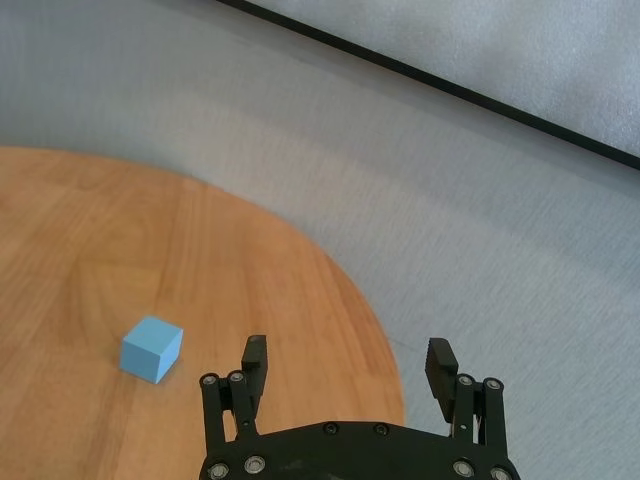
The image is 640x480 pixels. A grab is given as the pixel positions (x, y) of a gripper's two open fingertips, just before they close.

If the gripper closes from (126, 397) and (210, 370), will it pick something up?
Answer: No

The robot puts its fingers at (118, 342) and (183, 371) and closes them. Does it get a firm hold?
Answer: Yes

